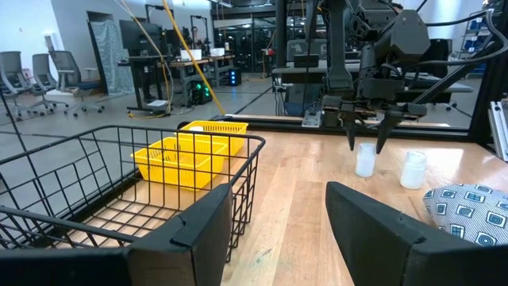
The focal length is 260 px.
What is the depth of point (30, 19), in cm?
428.9
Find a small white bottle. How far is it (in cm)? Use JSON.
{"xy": [415, 165], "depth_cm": 44.6}
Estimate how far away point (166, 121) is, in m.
3.62
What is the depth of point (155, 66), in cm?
396.4
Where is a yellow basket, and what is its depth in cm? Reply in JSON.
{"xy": [168, 177], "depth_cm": 47.9}
